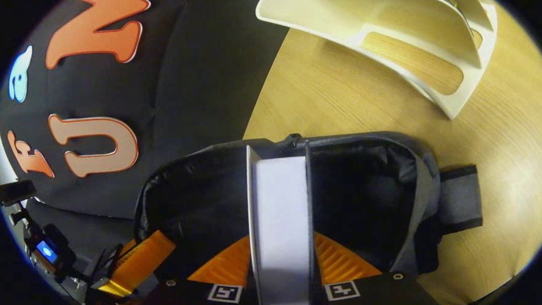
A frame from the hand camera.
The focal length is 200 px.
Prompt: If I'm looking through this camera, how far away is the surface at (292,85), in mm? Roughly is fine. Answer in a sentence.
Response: Its depth is about 435 mm.

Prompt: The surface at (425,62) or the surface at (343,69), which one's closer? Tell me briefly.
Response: Looks like the surface at (425,62).

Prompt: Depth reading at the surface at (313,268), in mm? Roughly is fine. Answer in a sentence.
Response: It's roughly 88 mm from the lens.

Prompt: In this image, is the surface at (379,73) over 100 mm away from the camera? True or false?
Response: True.

